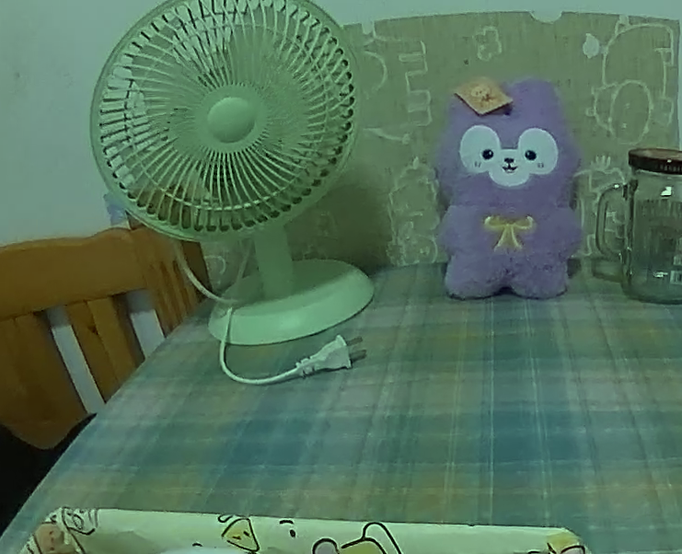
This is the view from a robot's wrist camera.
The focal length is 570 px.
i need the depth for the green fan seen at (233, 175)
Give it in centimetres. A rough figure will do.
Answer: 44 centimetres
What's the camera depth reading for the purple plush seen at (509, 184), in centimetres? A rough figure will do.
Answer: 50 centimetres
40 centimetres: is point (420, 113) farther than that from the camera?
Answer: yep
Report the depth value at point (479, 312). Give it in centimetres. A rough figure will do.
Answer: 51 centimetres
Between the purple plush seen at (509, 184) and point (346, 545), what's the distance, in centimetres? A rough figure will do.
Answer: 41 centimetres
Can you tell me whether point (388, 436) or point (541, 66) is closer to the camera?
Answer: point (388, 436)
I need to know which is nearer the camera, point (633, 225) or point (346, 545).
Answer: point (346, 545)
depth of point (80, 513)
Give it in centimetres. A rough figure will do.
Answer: 18 centimetres
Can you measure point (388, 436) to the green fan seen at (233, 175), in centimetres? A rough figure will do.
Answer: 23 centimetres
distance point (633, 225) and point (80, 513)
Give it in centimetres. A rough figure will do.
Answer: 48 centimetres
